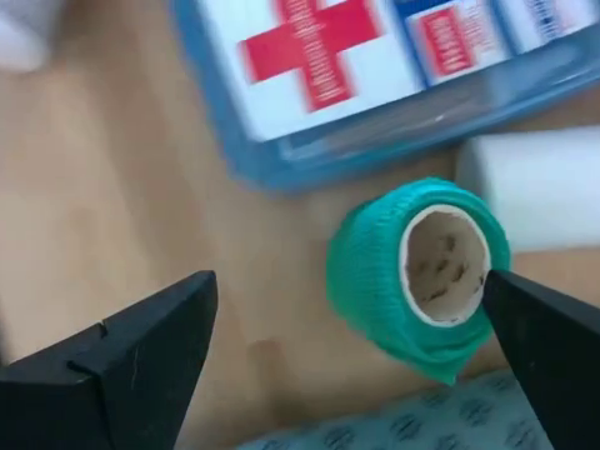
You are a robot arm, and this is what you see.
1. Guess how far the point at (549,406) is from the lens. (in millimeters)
approx. 80 millimeters
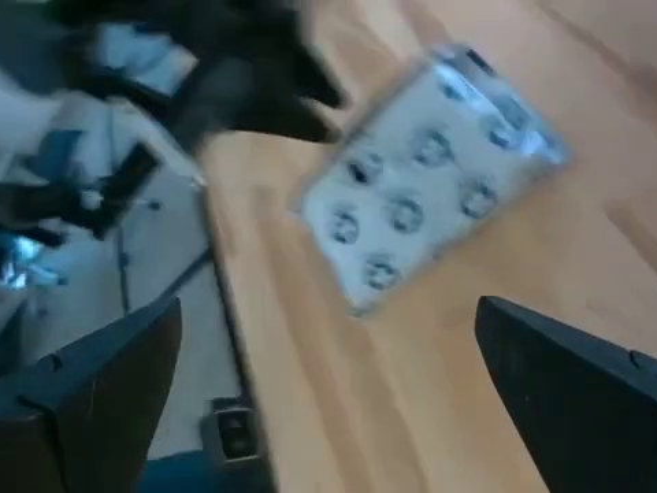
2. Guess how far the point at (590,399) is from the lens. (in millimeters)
approx. 75 millimeters
